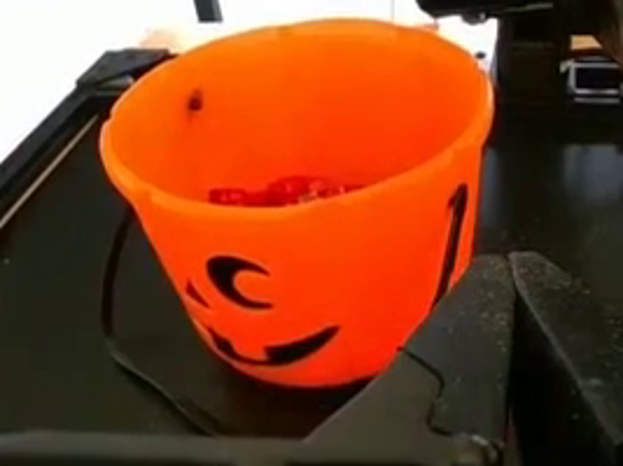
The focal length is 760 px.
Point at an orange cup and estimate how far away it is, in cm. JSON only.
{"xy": [339, 99], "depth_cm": 42.3}
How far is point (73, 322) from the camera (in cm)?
42.9
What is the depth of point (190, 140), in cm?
40.1
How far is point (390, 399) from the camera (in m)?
0.065
